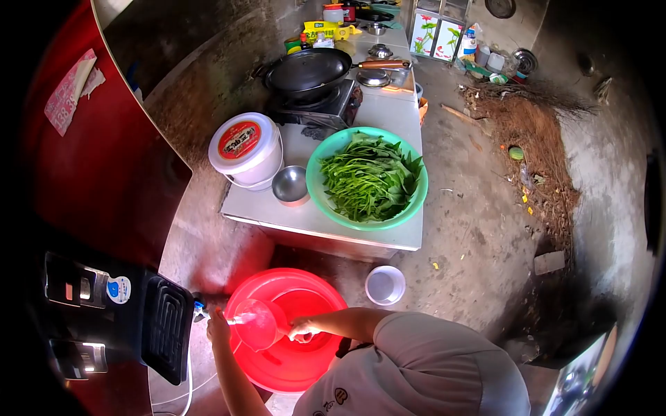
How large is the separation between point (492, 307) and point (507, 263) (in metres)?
0.387

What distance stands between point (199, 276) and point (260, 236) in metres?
0.547

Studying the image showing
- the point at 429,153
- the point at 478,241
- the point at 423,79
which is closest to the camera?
the point at 478,241

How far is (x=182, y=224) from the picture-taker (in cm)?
53.9

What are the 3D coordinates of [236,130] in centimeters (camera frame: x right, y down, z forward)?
(-32.9, -23.8, 60.9)

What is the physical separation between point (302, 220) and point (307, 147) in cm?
29.4

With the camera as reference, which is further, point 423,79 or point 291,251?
point 423,79

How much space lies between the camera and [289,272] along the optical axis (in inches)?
34.24

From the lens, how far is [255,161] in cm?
57.3

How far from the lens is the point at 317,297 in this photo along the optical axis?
1137 millimetres

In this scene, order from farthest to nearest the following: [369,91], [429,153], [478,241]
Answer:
[429,153] → [478,241] → [369,91]

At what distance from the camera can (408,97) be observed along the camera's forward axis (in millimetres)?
961

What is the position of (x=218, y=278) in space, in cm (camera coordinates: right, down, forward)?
(-50.0, 31.9, 75.7)

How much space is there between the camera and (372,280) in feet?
4.660

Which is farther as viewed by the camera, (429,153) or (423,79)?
(423,79)

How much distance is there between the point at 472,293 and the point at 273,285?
1321 mm

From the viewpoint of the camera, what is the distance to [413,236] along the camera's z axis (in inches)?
26.16

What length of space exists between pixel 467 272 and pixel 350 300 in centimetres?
86.6

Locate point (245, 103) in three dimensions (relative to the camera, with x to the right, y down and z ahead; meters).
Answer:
(-0.376, -0.413, 0.748)

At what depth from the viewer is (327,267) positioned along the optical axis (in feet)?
4.413

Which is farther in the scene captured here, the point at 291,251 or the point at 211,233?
the point at 291,251

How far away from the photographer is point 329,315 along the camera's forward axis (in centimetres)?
41.5

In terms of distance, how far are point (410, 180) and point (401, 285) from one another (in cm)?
73.8
